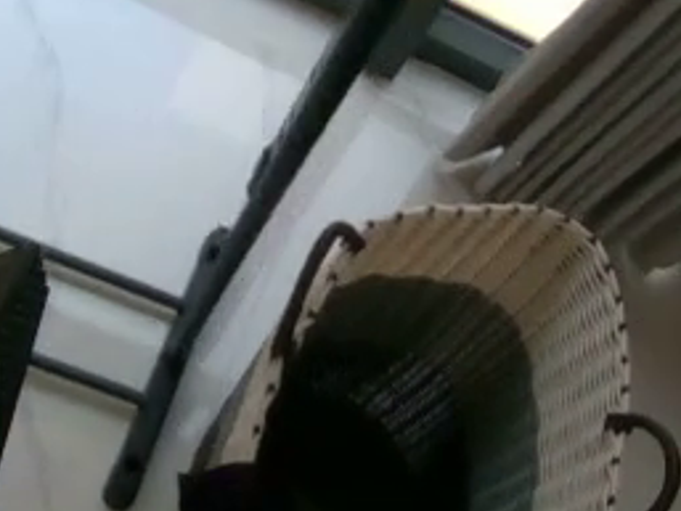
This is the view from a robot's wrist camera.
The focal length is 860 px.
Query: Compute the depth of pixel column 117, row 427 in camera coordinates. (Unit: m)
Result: Approximately 1.050 meters
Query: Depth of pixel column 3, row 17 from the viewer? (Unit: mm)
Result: Approximately 1153 millimeters
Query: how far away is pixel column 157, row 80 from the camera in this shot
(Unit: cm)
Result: Approximately 119.7 centimeters
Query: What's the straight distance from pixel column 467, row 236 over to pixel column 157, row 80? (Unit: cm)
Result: Approximately 55.8 centimeters
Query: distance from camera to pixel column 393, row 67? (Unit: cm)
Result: Approximately 132.3 centimeters
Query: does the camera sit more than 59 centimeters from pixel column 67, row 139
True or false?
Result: True
